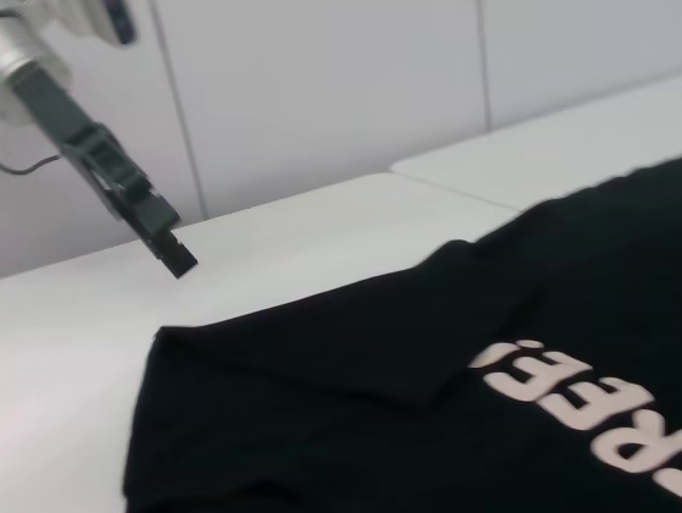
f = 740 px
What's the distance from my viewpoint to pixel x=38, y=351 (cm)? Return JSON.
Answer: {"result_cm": 56.5}
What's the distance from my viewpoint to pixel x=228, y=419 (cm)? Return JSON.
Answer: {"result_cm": 43.1}
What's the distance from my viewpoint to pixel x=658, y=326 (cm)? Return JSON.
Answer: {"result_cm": 46.5}
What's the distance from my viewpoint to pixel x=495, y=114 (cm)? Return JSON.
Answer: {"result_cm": 99.9}
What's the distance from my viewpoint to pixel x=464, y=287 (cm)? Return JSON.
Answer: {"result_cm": 55.4}
